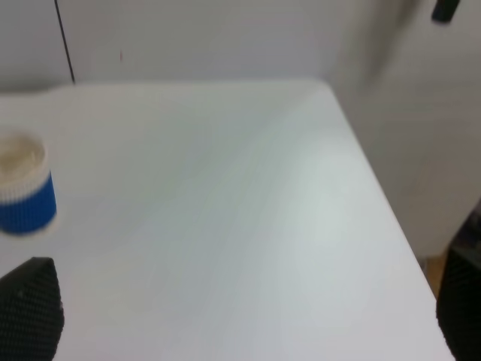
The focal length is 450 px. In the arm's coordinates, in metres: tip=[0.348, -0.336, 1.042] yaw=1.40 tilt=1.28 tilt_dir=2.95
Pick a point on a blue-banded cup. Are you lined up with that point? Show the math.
Blue-banded cup: pixel (23, 186)
Going straight down, the gripper lands: below the image
Gap right in the image ≈ -0.190 m
Gap up in the image ≈ 0.247 m
Image right, in the arm's axes = (cos(yaw), sin(yaw)) = (cos(1.40), sin(1.40)) = (0.170, 0.985)
Image up, in the arm's axes = (-sin(yaw), cos(yaw)) = (-0.985, 0.170)
Move = gap right × image right + gap up × image up = -0.190 × (0.170, 0.985) + 0.247 × (-0.985, 0.170) = (-0.276, -0.145) m
Target = tip + move = (0.348, -0.336) + (-0.276, -0.145) = (0.072, -0.481) m
Distance to move = √((-0.276)² + (-0.145)²) = 0.312 m
Lined up (within 0.02 m)? 0.312 ≥ 0.02, so no
